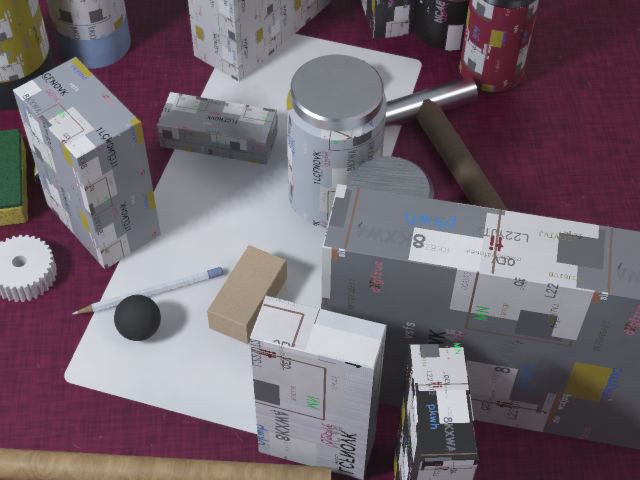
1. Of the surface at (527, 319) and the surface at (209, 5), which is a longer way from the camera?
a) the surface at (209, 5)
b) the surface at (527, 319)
a
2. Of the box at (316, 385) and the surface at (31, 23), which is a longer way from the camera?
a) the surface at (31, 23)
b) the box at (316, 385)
a
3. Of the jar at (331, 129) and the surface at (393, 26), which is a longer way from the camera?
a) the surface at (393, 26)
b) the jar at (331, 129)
a
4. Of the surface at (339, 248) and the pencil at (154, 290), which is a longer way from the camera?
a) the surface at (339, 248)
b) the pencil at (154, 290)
b
